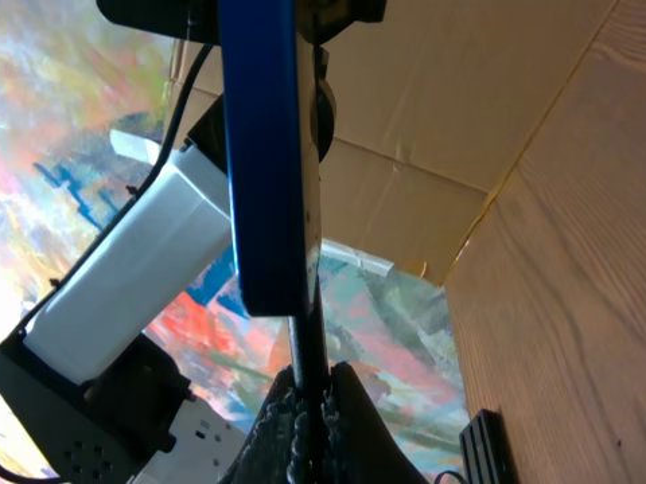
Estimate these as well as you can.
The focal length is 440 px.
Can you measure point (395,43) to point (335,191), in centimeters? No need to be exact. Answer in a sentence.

Measured point to point, point (395,43) and point (335,191) are 27 cm apart.

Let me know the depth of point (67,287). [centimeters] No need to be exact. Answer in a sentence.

The depth of point (67,287) is 25 cm.

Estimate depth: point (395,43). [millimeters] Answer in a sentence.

Point (395,43) lies at roughly 684 mm from the camera.

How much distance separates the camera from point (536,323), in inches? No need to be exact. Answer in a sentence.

From the viewpoint of this photo, point (536,323) is 21 in away.

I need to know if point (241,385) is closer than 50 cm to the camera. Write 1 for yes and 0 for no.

0

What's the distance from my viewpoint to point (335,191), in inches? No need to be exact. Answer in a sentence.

The range from the camera to point (335,191) is 33 in.

